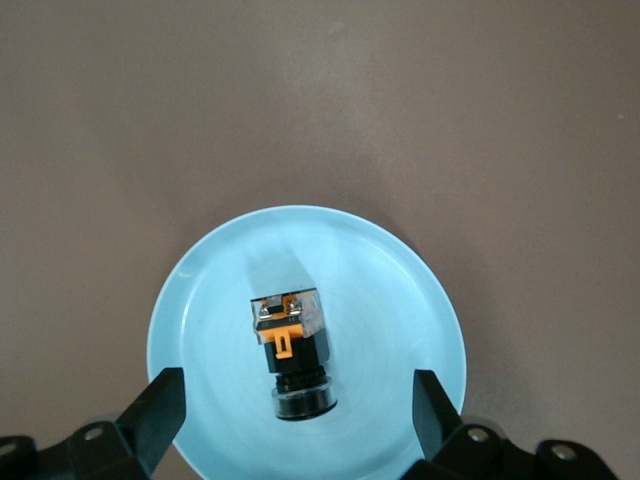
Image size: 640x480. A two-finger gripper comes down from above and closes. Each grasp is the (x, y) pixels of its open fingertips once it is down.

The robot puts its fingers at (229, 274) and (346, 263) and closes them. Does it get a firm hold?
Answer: No

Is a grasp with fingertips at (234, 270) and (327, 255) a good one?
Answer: No

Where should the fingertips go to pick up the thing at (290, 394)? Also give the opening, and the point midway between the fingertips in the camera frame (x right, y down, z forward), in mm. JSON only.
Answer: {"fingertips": [[252, 351], [345, 333]], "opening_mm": 57, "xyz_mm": [-15, 58, 230]}

